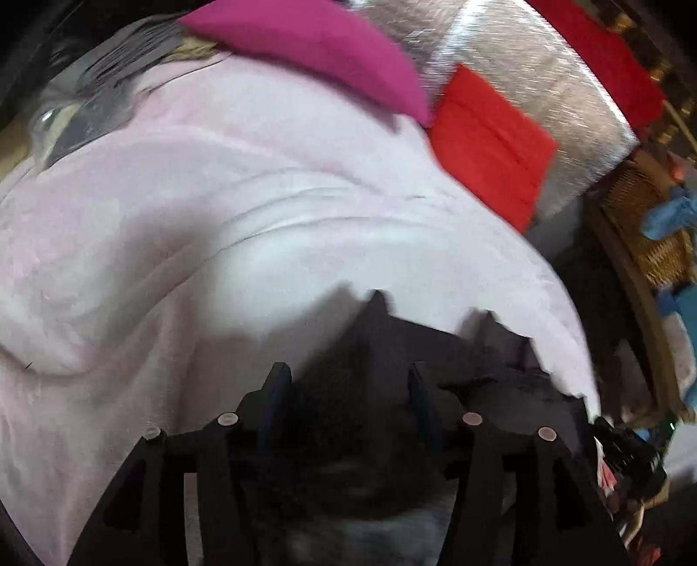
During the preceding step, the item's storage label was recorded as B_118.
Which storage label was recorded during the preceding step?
B_118

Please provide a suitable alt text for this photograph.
A robotic gripper is positioned above dark fabric lying on a pale, bed-like surface with colourful items along its far edge.

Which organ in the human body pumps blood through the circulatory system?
The heart

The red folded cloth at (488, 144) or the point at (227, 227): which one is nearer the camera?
The point at (227, 227).

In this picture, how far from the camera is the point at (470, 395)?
162 mm.

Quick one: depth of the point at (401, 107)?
274 mm.

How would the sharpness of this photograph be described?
Somewhat soft and blurry

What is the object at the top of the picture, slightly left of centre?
It is a magenta item that resembles a cushion or pillow.

